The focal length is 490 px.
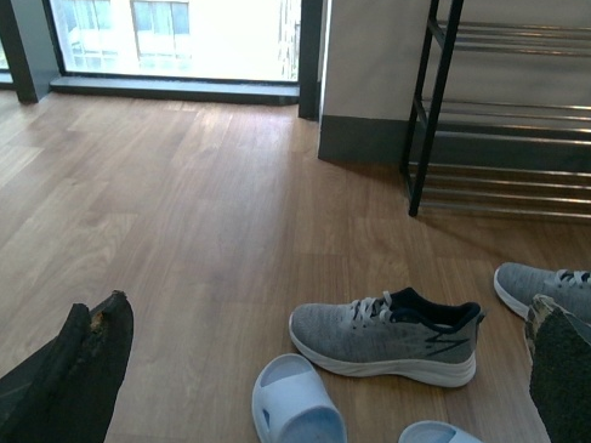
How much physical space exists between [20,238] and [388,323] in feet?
2.260

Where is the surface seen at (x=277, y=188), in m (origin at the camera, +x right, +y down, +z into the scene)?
(-0.041, -0.073, 1.073)

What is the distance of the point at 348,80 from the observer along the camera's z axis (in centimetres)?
112.6

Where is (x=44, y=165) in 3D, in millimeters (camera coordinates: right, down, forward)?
(-589, -131, 1109)

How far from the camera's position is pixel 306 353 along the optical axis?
0.679m

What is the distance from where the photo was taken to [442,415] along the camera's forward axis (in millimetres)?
634

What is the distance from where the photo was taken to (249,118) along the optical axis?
1414 millimetres

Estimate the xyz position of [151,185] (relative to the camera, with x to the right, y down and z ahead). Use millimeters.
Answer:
(-321, -81, 1065)

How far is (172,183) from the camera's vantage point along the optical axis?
1.074m

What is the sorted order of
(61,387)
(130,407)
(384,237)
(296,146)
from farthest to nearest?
(296,146) → (384,237) → (130,407) → (61,387)

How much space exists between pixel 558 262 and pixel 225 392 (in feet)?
2.055

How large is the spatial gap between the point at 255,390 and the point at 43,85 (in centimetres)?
126.0

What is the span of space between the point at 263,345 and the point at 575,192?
0.766m

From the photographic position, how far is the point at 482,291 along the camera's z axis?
0.813 meters

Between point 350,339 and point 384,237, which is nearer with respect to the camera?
point 350,339

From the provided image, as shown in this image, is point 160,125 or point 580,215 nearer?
point 580,215

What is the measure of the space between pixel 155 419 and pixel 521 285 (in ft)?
1.911

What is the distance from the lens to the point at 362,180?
1123mm

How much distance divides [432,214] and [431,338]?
0.420 metres

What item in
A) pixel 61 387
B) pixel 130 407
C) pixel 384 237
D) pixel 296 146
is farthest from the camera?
pixel 296 146

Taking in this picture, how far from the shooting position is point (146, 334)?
0.711 metres

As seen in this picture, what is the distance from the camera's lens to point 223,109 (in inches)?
57.70

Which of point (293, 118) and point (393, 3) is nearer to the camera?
point (393, 3)
